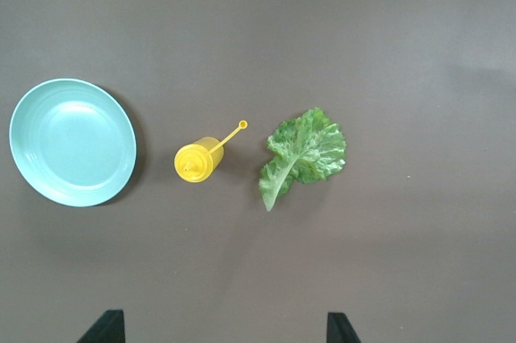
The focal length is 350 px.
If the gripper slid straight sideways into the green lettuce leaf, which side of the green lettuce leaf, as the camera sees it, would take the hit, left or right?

left

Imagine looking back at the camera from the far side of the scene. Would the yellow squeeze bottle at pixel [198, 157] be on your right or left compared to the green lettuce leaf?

right

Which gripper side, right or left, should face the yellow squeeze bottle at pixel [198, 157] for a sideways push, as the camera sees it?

left

